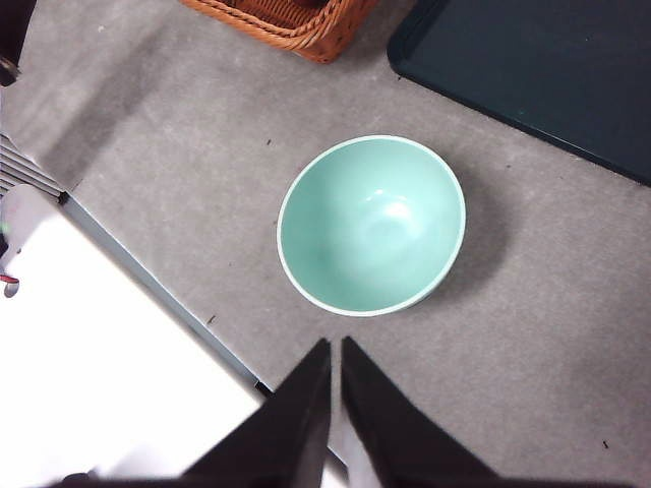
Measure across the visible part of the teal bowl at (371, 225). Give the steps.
Real size ≈ 12.3 cm
Opposite edges: (278, 226), (464, 226)
Size in pixels = 464 - 278 = 186 px
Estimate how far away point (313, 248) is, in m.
0.329
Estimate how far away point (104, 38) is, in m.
0.522
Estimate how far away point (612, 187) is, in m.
0.295
